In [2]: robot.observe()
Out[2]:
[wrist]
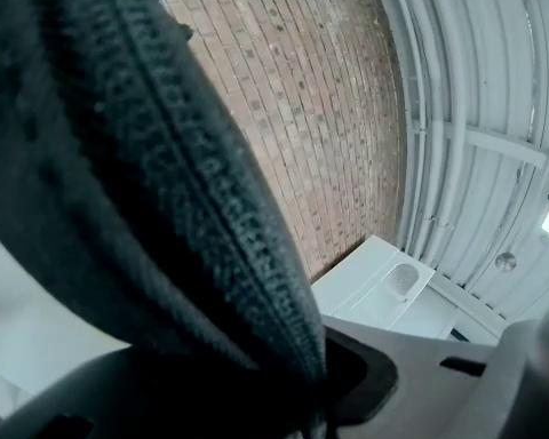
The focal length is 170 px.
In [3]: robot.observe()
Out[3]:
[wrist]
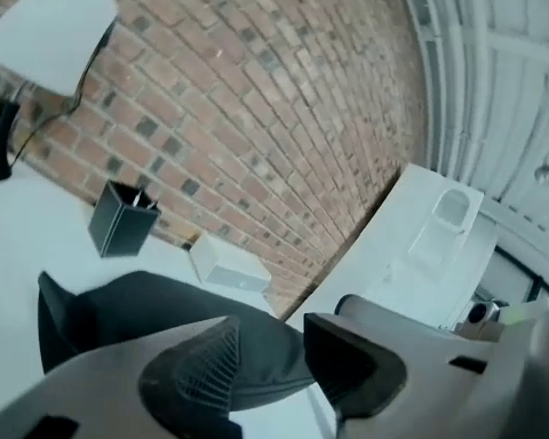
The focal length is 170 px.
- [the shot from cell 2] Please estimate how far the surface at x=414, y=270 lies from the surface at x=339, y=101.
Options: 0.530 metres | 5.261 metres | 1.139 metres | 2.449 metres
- 1.139 metres
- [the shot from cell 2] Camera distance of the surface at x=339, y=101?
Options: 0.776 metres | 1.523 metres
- 0.776 metres
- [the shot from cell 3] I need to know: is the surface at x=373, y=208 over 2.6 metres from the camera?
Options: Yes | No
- No
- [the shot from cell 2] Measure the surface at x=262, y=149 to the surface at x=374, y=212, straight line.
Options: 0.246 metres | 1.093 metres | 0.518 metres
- 1.093 metres
